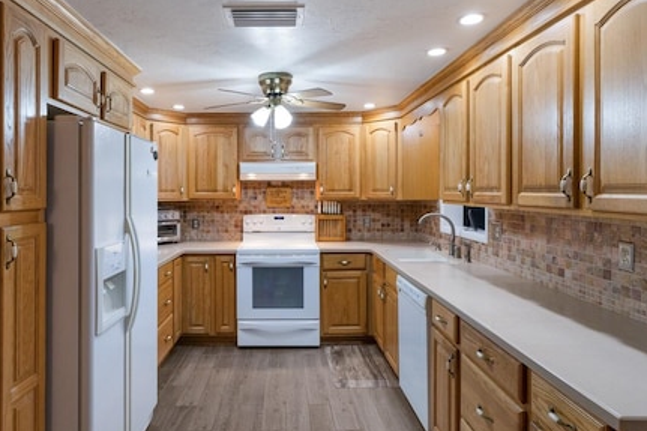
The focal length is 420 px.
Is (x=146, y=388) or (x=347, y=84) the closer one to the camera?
(x=146, y=388)

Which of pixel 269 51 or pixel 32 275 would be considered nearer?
pixel 32 275

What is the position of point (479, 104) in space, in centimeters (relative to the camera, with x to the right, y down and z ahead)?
(84, -62, 239)

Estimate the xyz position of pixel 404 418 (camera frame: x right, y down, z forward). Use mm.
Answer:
(483, 1248, 2758)

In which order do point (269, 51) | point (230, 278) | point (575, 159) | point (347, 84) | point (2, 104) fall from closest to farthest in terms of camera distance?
point (2, 104) < point (575, 159) < point (269, 51) < point (347, 84) < point (230, 278)

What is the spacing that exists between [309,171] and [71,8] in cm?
258

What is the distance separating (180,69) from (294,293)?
2.13 meters

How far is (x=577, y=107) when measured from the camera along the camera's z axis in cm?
162

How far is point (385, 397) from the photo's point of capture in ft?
9.87

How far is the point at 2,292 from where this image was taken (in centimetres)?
137

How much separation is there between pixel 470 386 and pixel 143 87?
2782 millimetres

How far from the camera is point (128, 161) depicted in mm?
1963

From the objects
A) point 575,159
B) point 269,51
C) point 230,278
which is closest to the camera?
point 575,159

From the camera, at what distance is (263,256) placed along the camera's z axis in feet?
12.2

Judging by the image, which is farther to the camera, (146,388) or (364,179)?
(364,179)

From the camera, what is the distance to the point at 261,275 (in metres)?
3.75

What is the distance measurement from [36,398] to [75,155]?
99 centimetres

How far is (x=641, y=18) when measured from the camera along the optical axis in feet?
4.35

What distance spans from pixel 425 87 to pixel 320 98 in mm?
837

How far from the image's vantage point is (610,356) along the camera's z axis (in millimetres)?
1430

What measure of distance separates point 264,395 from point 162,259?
1272 millimetres

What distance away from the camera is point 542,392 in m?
1.39

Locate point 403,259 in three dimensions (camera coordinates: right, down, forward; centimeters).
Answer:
(58, 32, 329)
